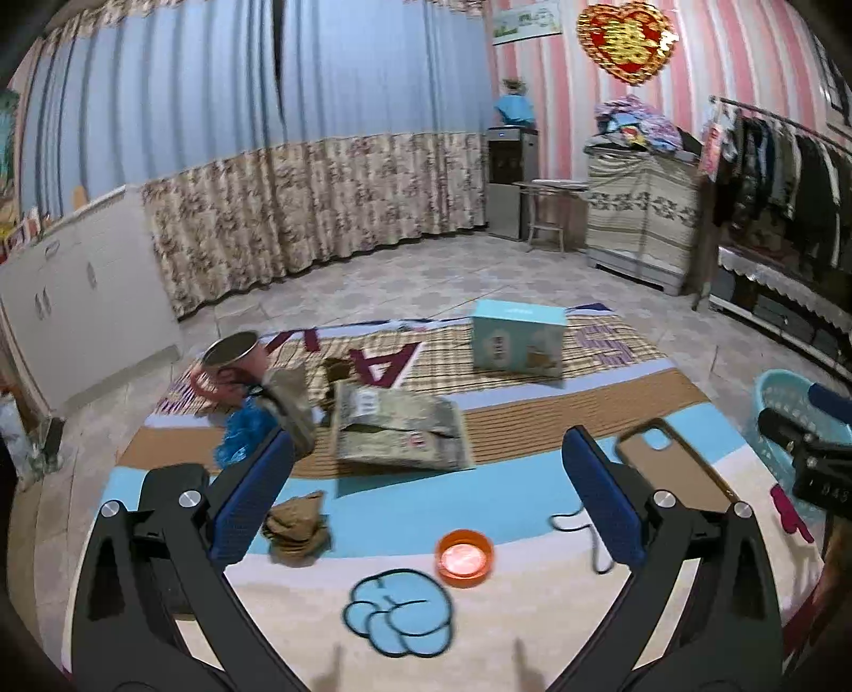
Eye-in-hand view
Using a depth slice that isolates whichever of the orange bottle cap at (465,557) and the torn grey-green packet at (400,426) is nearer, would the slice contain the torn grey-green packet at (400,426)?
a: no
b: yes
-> a: no
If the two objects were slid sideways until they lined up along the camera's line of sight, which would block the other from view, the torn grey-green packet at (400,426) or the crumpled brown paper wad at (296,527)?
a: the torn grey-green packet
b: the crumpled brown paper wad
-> b: the crumpled brown paper wad
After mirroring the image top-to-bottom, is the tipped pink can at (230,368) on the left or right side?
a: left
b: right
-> a: left
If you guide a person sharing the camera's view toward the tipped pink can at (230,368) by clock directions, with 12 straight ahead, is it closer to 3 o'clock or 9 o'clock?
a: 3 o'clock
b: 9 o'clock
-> b: 9 o'clock
